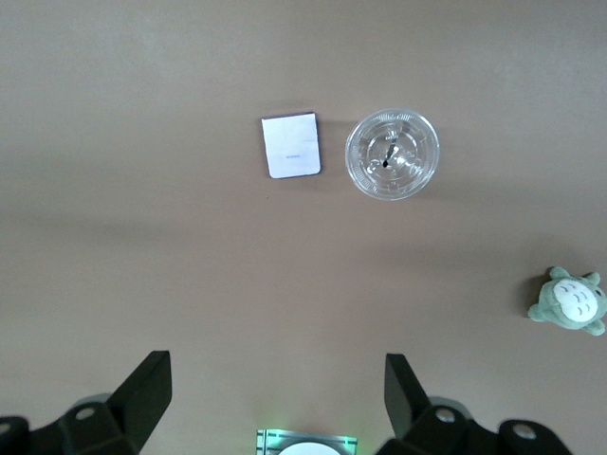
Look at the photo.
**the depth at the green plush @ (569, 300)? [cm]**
52.7 cm

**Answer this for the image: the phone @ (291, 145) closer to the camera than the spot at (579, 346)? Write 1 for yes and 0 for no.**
1

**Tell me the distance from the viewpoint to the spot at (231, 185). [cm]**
55.7 cm

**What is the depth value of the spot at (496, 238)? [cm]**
56.7 cm

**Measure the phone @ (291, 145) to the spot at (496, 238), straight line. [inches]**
13.6 in

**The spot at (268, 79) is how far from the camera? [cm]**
50.6 cm

